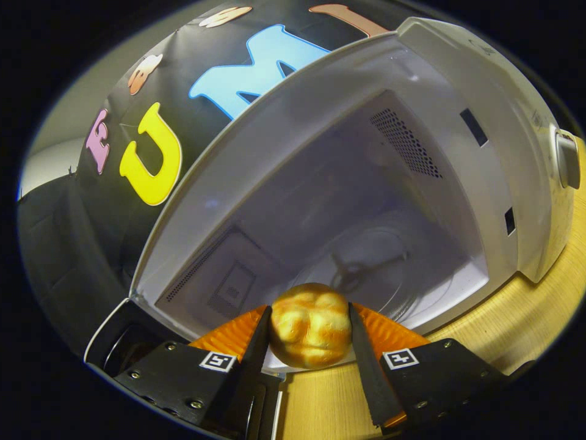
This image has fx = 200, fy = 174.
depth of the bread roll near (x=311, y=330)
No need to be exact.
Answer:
0.10 m
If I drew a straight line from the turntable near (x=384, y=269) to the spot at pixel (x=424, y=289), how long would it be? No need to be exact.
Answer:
0.06 m
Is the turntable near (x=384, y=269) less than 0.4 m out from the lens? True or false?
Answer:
true
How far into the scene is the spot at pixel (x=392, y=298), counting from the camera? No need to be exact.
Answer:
0.17 m
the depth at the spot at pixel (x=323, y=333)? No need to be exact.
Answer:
0.10 m
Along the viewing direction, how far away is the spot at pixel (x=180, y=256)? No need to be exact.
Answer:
0.13 m
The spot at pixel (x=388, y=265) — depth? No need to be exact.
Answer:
0.20 m
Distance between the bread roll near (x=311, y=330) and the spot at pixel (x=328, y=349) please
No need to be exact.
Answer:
0.02 m
